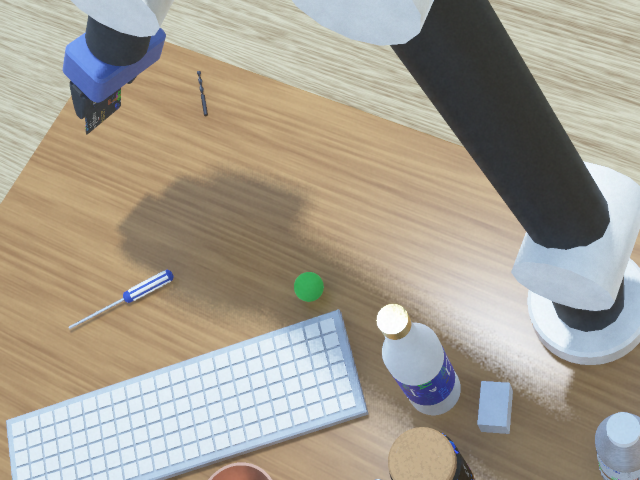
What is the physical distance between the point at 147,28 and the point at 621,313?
57.9 cm

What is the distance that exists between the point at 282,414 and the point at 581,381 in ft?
1.10

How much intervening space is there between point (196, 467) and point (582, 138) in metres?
1.05

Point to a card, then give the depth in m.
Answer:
[102,111], 1.264 m

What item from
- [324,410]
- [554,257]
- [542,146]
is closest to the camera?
[542,146]

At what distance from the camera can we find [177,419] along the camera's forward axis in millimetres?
1298

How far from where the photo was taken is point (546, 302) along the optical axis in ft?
3.99

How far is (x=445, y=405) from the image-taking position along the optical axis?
3.979 feet

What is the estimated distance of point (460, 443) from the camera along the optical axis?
3.980ft

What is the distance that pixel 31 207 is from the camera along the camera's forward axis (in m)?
1.50

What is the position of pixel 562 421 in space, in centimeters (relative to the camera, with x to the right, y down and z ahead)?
(26.1, 19.5, 119.4)

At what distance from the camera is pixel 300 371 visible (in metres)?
1.28

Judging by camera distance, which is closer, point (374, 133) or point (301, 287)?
point (301, 287)

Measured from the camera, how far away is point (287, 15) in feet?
7.50

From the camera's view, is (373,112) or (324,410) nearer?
(324,410)

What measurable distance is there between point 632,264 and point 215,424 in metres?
0.50

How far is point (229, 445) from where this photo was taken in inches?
49.78

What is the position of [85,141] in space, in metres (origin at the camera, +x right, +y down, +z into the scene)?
(-0.321, -0.135, 1.518)

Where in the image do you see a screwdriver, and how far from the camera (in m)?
(137, 292), 1.381 m
